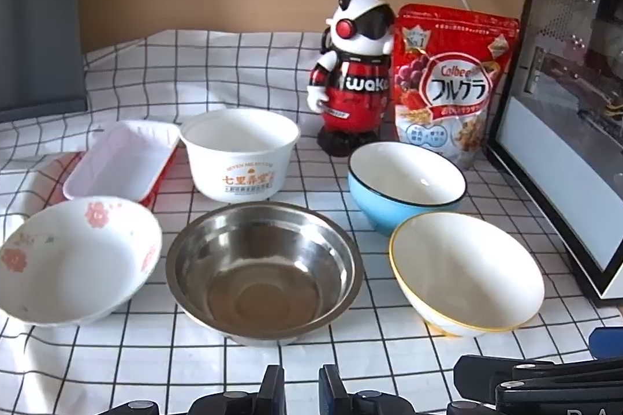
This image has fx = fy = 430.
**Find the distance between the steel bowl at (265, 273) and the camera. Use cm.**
44.2 cm or so.

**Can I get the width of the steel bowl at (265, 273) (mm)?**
Roughly 170 mm.

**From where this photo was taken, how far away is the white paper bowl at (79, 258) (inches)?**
I'd estimate 17.5 in.

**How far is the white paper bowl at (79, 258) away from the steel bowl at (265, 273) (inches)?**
~8.4 in

